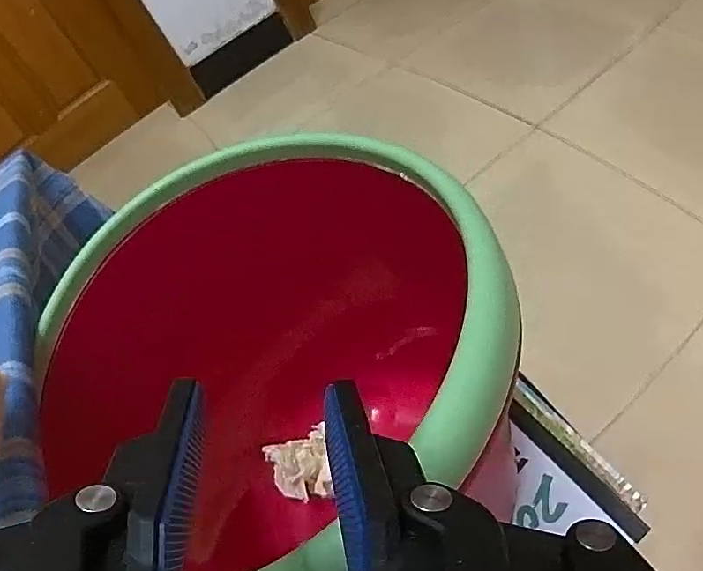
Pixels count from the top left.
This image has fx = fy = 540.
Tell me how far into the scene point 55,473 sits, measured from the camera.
Approx. 21.6 cm.
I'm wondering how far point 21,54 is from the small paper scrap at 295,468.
Approx. 164.7 cm.
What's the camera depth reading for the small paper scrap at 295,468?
Approx. 38.5 cm.
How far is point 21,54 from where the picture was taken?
Approx. 138.0 cm.
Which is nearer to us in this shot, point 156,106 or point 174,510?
Point 174,510.
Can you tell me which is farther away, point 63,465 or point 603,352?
Point 603,352.
